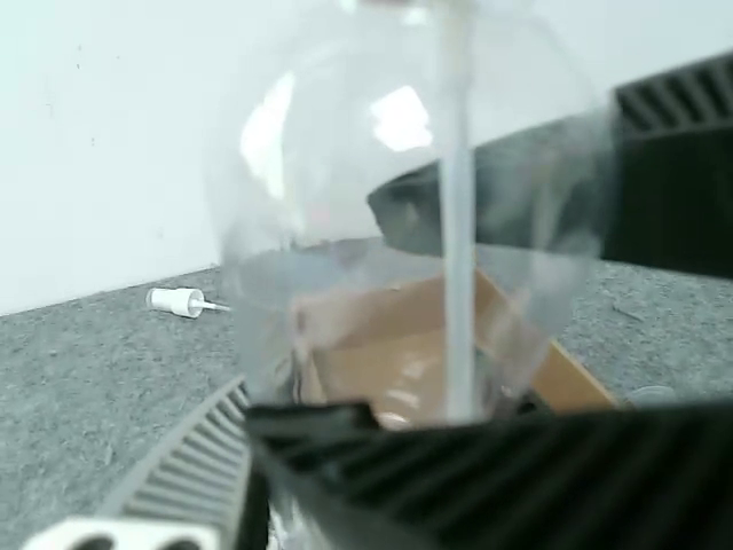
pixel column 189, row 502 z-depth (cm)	7.7
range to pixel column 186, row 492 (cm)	7.9
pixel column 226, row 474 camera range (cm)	8.2
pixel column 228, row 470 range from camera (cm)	8.3
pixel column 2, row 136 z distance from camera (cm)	46.2
